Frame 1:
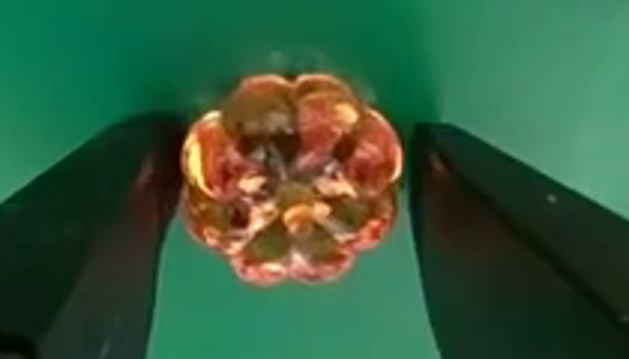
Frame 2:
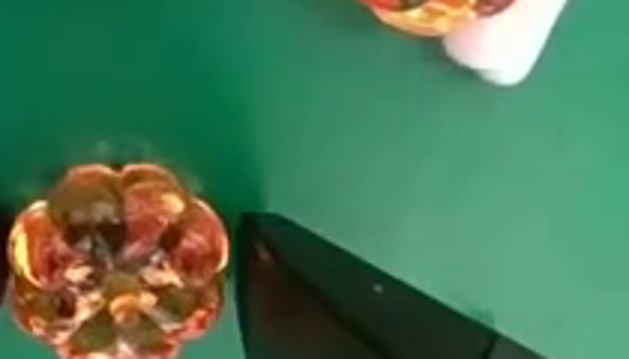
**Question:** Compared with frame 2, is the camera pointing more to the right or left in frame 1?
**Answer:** left

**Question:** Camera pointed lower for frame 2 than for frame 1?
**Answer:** no

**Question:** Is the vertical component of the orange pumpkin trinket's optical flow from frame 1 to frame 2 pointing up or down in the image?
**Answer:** down

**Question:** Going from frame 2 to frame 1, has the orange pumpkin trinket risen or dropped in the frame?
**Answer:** risen

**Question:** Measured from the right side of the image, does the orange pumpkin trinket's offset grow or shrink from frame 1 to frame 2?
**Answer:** grow

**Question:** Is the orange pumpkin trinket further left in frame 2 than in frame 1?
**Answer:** yes

